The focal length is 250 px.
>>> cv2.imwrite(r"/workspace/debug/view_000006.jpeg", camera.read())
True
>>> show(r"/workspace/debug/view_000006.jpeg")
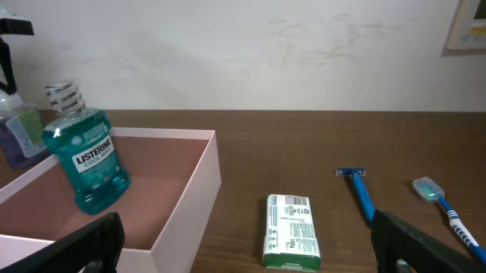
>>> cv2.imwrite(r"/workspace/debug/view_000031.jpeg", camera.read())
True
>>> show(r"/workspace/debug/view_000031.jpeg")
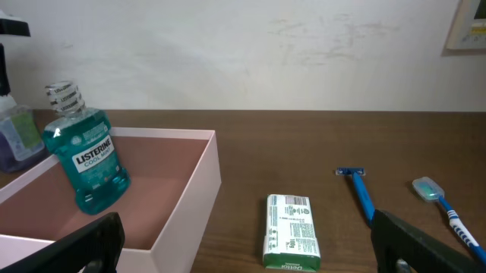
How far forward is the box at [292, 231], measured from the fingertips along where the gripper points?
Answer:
126 mm
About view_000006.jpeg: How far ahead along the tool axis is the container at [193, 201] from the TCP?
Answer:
137 mm
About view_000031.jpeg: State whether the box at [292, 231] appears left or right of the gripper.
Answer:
Right
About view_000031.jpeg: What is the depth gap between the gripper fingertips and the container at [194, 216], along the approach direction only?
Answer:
134 mm
